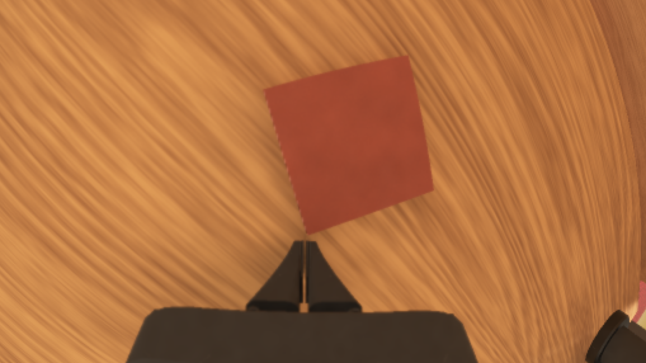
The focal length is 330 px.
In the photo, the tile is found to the right of the gripper.
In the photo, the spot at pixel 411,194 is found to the right of the gripper.
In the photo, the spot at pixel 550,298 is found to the right of the gripper.
